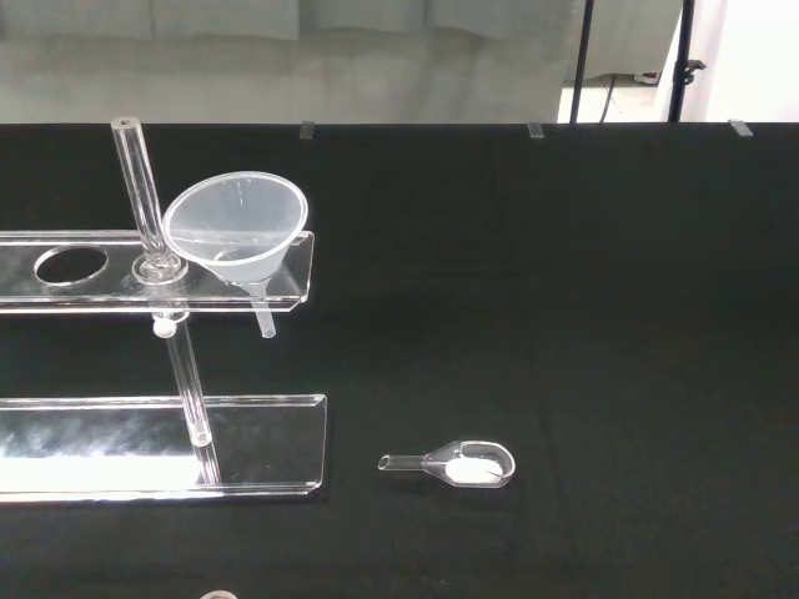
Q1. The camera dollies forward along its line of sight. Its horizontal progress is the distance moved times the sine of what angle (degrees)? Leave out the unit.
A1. 50

